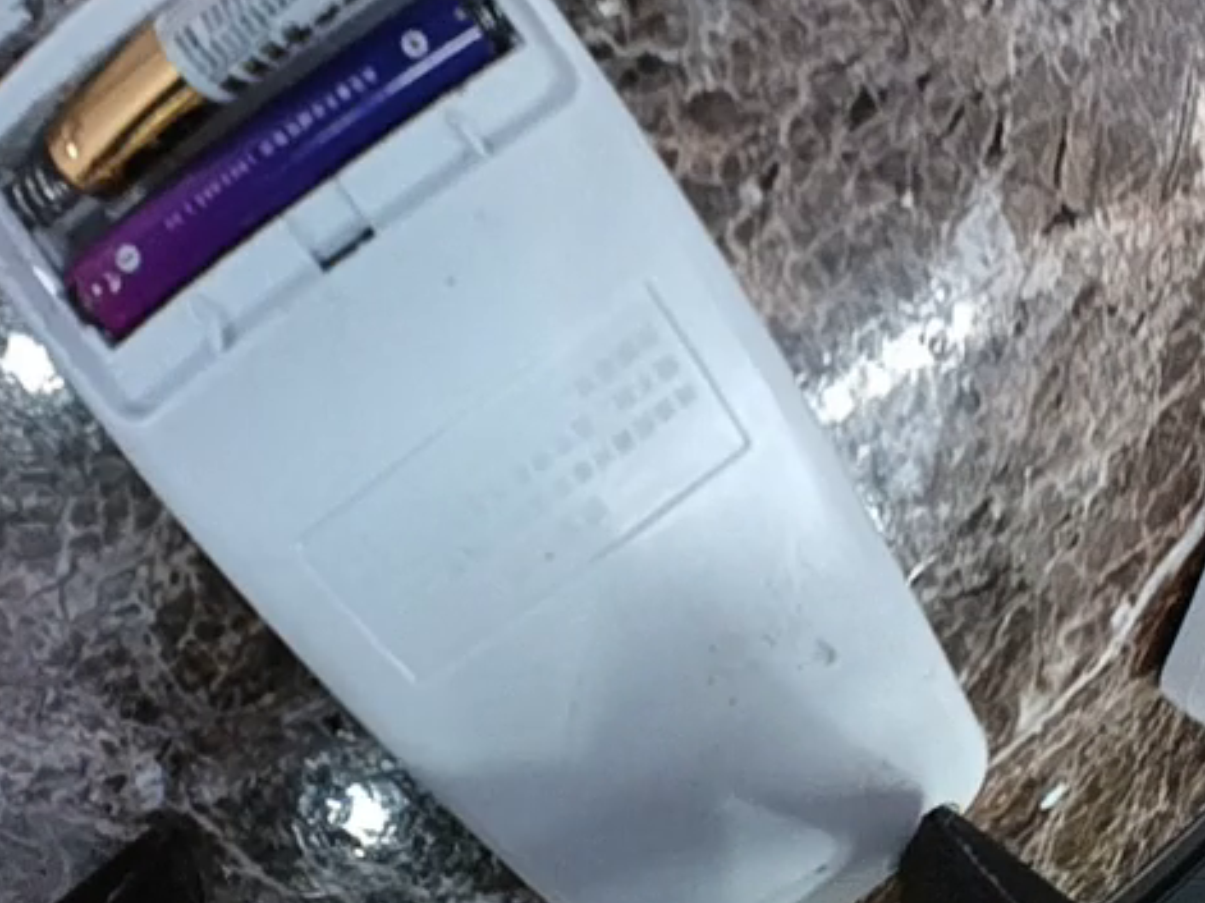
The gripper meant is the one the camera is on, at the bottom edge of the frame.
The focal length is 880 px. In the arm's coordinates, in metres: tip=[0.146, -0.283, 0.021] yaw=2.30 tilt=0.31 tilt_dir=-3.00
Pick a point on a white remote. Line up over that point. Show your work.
White remote: at (505, 512)
Going straight down, the gripper lands at: (554, 877)
Offset right in the image ≈ -0.005 m
Offset up in the image ≈ 0.047 m
Image right, in the arm's axes = (cos(yaw), sin(yaw)) = (cos(2.30), sin(2.30)) = (-0.666, 0.746)
Image up, in the arm's axes = (-sin(yaw), cos(yaw)) = (-0.746, -0.666)
Move = offset right * image right + offset up * image up = -0.005 * (-0.666, 0.746) + 0.047 * (-0.746, -0.666) = (-0.032, -0.035) m
New position = tip + move = (0.146, -0.283) + (-0.032, -0.035) = (0.114, -0.318) m
Distance to move = sqrt((-0.032)^2 + (-0.035)^2) = 0.047 m
Lined up before moving (within 0.02 m)? 0.047 >= 0.02, so no
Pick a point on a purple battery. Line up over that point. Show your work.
Purple battery: at (287, 141)
Going straight down, the gripper lands at: (554, 877)
Offset right in the image ≈ -0.022 m
Offset up in the image ≈ 0.079 m
Image right, in the arm's axes = (cos(yaw), sin(yaw)) = (cos(2.30), sin(2.30)) = (-0.666, 0.746)
Image up, in the arm's axes = (-sin(yaw), cos(yaw)) = (-0.746, -0.666)
Move = offset right * image right + offset up * image up = -0.022 * (-0.666, 0.746) + 0.079 * (-0.746, -0.666) = (-0.044, -0.069) m
New position = tip + move = (0.146, -0.283) + (-0.044, -0.069) = (0.102, -0.352) m
Distance to move = sqrt((-0.044)^2 + (-0.069)^2) = 0.082 m
Lined up before moving (within 0.02 m)? 0.082 >= 0.02, so no
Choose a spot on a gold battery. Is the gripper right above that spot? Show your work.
Gold battery: at (223, 42)
Going straight down, the gripper lands at: (554, 877)
Offset right in the image ≈ -0.027 m
Offset up in the image ≈ 0.087 m
Image right, in the arm's axes = (cos(yaw), sin(yaw)) = (cos(2.30), sin(2.30)) = (-0.666, 0.746)
Image up, in the arm's axes = (-sin(yaw), cos(yaw)) = (-0.746, -0.666)
Move = offset right * image right + offset up * image up = -0.027 * (-0.666, 0.746) + 0.087 * (-0.746, -0.666) = (-0.047, -0.078) m
New position = tip + move = (0.146, -0.283) + (-0.047, -0.078) = (0.099, -0.361) m
Distance to move = sqrt((-0.047)^2 + (-0.078)^2) = 0.091 m
Lined up (within 0.02 m)? 0.091 >= 0.02, so no
